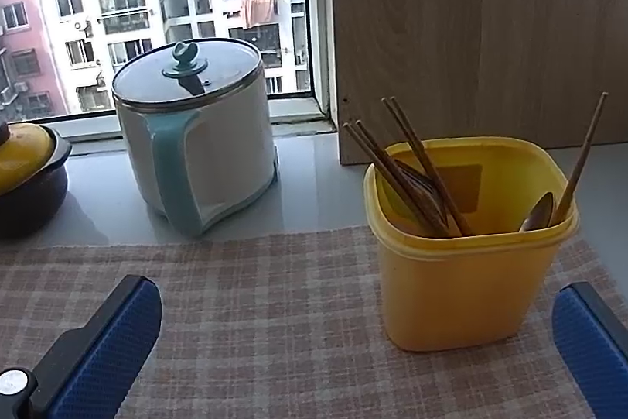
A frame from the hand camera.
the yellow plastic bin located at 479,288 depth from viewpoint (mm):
304
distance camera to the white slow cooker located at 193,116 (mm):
415
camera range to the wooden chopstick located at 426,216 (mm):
347
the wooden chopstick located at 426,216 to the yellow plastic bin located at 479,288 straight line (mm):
69
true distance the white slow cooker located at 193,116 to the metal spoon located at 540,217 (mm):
306
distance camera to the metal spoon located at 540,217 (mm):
339
